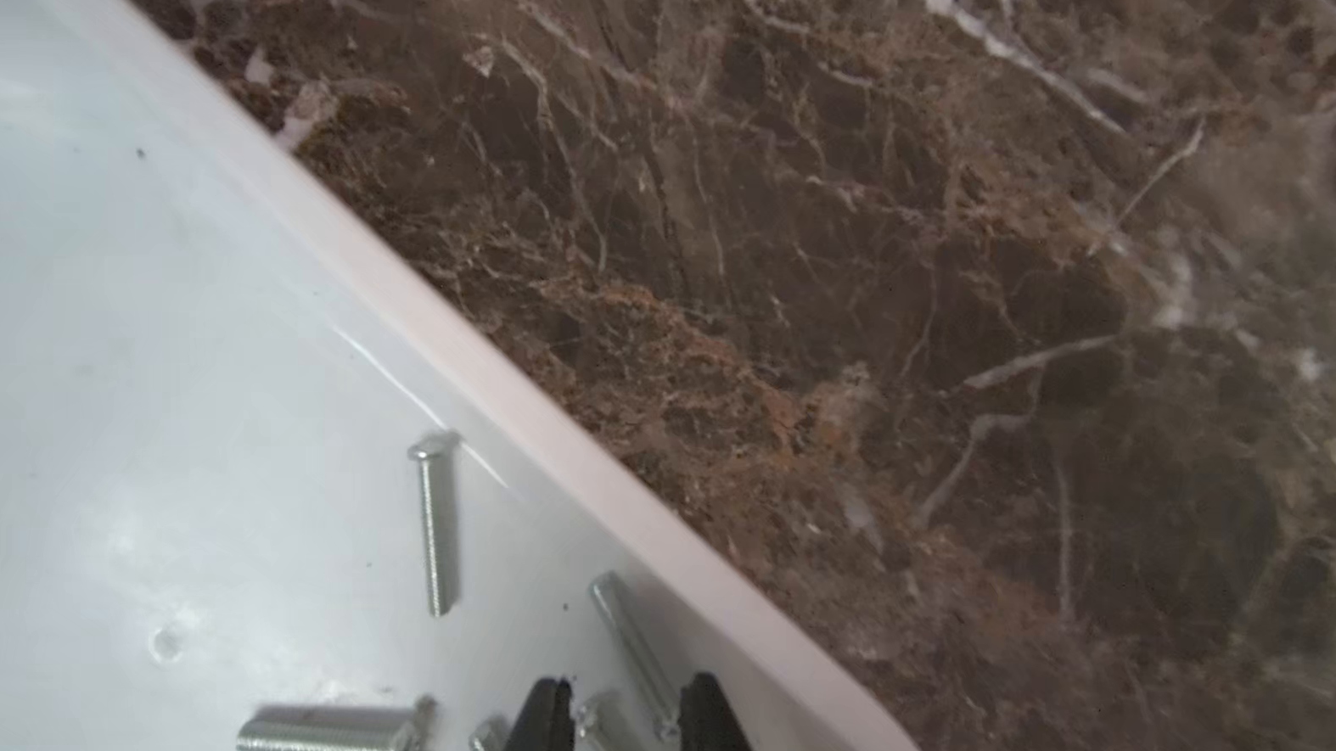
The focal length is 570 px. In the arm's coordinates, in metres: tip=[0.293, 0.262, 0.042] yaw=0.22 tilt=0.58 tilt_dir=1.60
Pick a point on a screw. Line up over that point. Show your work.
Screw: at (592, 715)
Where the gripper would land: (604, 656)
Gap right in the image ≈ -0.003 m
Gap up in the image ≈ -0.012 m
Image right, in the arm's axes = (cos(yaw), sin(yaw)) = (cos(0.22), sin(0.22)) = (0.976, 0.218)
Image up, in the arm's axes = (-sin(yaw), cos(yaw)) = (-0.218, 0.976)
Move = gap right · image right + gap up · image up = -0.003 · (0.976, 0.218) + (-0.012) · (-0.218, 0.976) = (0.000, -0.012) m
New position = tip + move = (0.293, 0.262) + (0.000, -0.012) = (0.293, 0.250) m
Distance to move = √(0.000² + (-0.012)²) = 0.012 m
Lined up before moving (within 0.02 m)? 0.012 < 0.02, so yes
